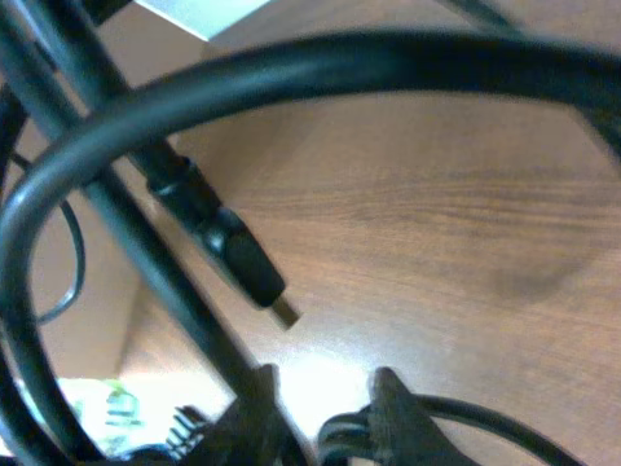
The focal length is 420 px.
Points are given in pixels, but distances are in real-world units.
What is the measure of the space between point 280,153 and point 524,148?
0.38 metres

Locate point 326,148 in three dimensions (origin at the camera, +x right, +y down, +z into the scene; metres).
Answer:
(0.022, -0.113, 0.563)

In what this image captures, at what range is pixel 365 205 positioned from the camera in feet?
1.57

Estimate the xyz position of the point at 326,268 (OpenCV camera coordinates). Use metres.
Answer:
(0.020, 0.043, 0.505)

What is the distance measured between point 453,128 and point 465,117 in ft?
0.05

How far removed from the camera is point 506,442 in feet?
1.01

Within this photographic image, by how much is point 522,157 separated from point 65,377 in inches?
37.59

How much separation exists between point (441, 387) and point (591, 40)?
0.31 m

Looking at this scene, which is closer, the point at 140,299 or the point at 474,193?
the point at 474,193

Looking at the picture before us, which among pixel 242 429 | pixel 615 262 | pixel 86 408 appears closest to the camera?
pixel 242 429

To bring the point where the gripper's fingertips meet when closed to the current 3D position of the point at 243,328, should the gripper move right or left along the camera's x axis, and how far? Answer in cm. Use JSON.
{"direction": "left", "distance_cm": 10.0}

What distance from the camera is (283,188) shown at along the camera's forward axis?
617mm

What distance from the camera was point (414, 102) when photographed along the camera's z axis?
460 mm

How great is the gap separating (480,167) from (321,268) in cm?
22.1

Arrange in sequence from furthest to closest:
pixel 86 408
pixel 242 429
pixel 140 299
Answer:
pixel 86 408, pixel 140 299, pixel 242 429

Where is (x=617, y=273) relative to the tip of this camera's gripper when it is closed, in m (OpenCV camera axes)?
(0.207, -0.007, 0.182)

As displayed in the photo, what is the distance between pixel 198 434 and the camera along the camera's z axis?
60.3cm

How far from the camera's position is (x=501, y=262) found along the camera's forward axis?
0.34 meters

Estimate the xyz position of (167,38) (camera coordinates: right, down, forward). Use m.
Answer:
(-0.327, -0.446, 0.973)

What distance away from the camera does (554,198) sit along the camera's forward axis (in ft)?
1.05

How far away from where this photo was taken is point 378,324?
16.78 inches

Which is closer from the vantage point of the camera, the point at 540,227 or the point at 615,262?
the point at 615,262

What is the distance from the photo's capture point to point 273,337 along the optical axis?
0.55 m

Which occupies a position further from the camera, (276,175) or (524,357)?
(276,175)

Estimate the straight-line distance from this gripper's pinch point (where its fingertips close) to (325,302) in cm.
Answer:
40.2

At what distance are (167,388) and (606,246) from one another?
70.0 cm

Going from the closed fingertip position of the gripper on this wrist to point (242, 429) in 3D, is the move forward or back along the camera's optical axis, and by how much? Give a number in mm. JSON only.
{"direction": "back", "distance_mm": 30}
